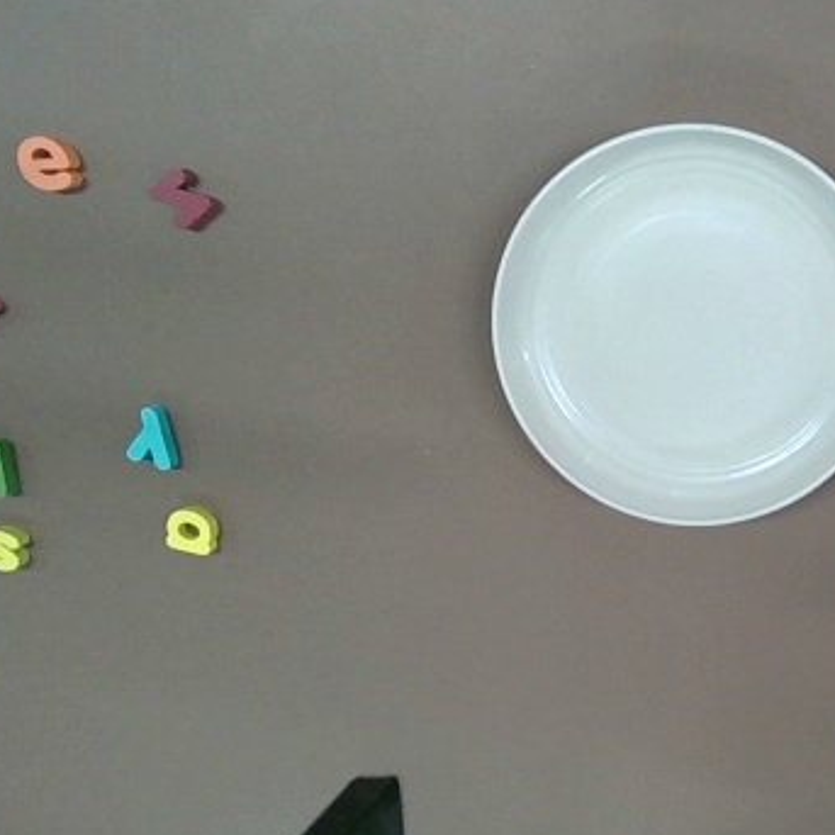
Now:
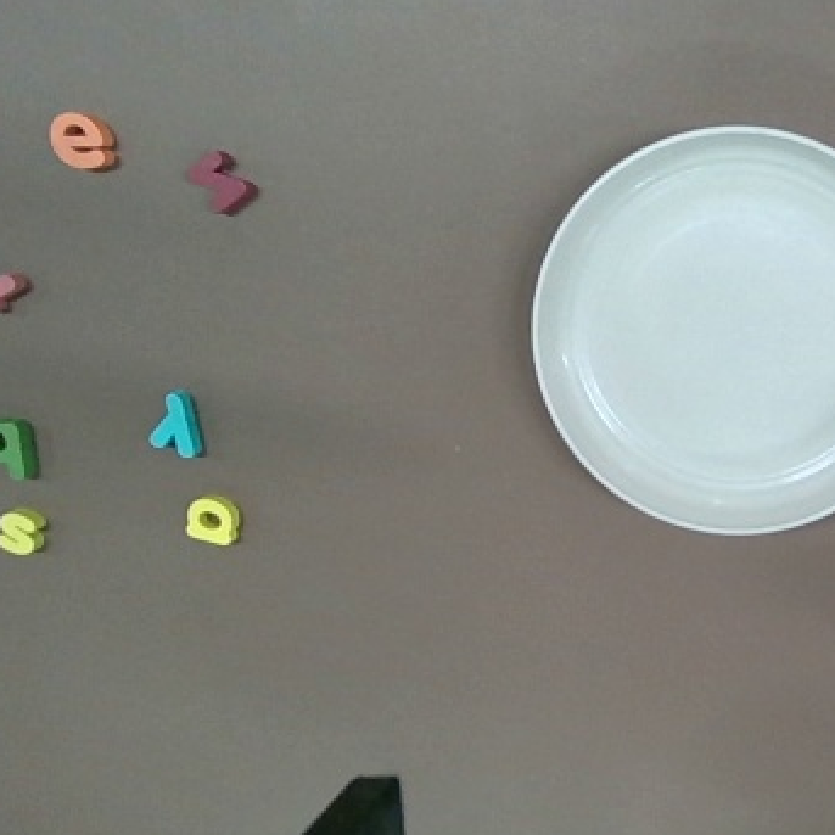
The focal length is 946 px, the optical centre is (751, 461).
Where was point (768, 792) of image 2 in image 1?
[748, 781]
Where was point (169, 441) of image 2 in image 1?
[146, 455]
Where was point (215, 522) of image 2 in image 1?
[194, 532]
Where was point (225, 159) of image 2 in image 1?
[188, 176]
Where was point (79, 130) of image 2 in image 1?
[45, 153]
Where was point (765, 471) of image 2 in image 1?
[729, 462]
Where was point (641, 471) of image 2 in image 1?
[607, 466]
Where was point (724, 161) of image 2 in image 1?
[673, 159]
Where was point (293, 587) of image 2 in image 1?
[273, 594]
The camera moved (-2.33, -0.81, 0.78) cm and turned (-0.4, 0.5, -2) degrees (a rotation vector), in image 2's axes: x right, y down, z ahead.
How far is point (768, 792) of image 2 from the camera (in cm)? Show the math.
Match in image 1: (748, 781)
Lens distortion: small
Corrected for the turn = (748, 781) rotated by (0.4, -0.5, 2) degrees = (729, 773)
Disparity in x = 729 - 768 = -39 px
Pixels from centre = 729 - 751 = -22 px
Depth = (focal length * move right - pixels from centre * move ahead) / disparity = (946 * (-2.33) - (-22) * 0.78) / (-39) = (-2204.18 - (-17.16)) / (-39) = -2187.02 / (-39) = 56.1 cm
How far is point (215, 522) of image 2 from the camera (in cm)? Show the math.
Match in image 1: (194, 532)
Lens distortion: small
Corrected for the turn = (194, 532) rotated by (0.4, -0.5, 2) degrees = (181, 506)
Disparity in x = 181 - 215 = -34 px
Pixels from centre = 181 - 751 = -570 px
Depth = (focal length * move right - pixels from centre * move ahead) / disparity = (946 * (-2.33) - (-570) * 0.78) / (-34) = (-2204.18 - (-444.6)) / (-34) = -1759.58 / (-34) = 51.8 cm
